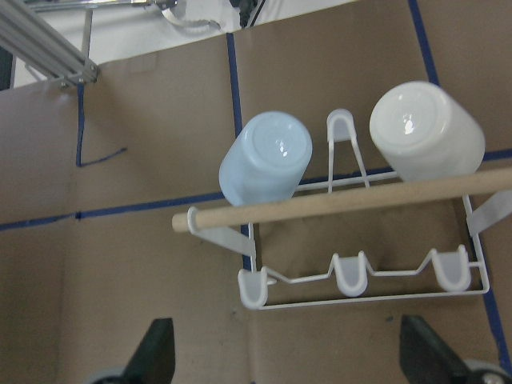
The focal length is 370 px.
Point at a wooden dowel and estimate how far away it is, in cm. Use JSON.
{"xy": [344, 205], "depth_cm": 24.4}
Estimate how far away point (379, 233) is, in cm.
39.9
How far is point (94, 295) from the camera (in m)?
0.47
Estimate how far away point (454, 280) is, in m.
0.31
